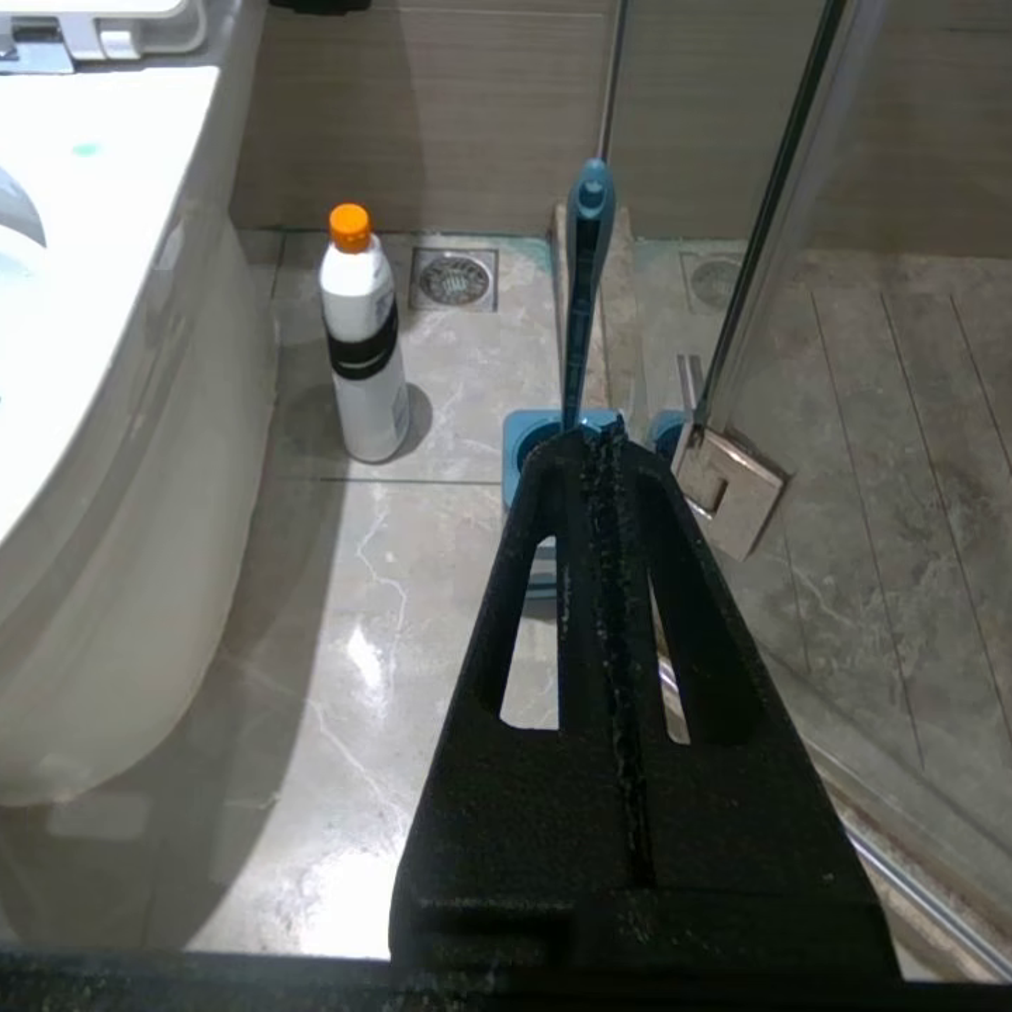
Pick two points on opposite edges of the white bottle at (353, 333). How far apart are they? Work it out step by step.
Actual span ≈ 5.4 cm
Endpoints: (328, 337), (397, 328)
Span in the image = √((397 − 328)² + (337 − 328)²) = 70 px
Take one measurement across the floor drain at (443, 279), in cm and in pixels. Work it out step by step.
Actual span ≈ 7.8 cm
Endpoints: (415, 279), (492, 279)
Span in the image = 492 − 415 = 77 px
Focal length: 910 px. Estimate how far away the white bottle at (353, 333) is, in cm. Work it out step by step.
Depth = focal length × actual span / span in the image = 910 × 5.4 / 70 = 70.2 cm
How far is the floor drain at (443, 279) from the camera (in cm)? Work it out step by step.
Depth = focal length × actual span / span in the image = 910 × 7.8 / 77 = 92.2 cm
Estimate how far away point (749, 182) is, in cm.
44.8
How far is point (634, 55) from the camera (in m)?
0.727
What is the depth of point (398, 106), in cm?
83.6
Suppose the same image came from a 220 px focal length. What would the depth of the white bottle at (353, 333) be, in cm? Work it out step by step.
Depth = focal length × actual span / span in the image = 220 × 5.4 / 70 = 17.0 cm
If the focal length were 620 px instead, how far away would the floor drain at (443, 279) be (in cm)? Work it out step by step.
Depth = focal length × actual span / span in the image = 620 × 7.8 / 77 = 62.8 cm
